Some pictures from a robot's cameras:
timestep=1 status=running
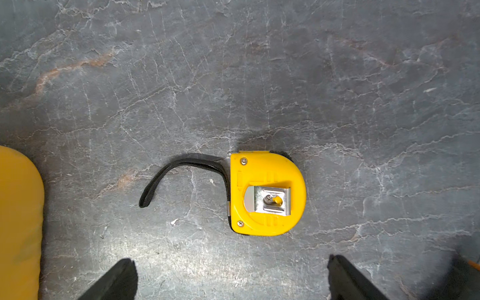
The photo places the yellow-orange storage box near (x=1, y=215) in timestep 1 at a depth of 156 millimetres.
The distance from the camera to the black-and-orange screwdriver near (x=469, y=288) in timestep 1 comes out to 159 millimetres.
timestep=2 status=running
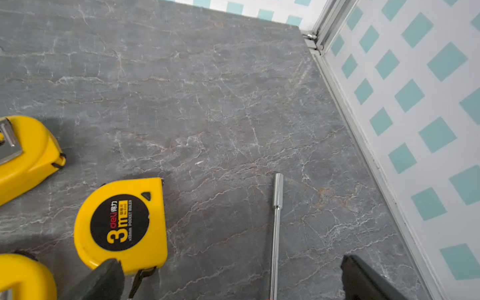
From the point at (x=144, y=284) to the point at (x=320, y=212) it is 167 millimetres.
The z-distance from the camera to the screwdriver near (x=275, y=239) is 188 millimetres.
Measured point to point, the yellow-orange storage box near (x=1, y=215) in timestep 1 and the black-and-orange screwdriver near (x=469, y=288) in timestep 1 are 333 millimetres apart.
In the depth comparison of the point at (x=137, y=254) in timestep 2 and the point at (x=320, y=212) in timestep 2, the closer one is the point at (x=137, y=254) in timestep 2.
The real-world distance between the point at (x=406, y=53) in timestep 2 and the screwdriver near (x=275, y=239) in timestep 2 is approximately 312 millimetres.
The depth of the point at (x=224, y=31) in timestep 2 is 367 millimetres.
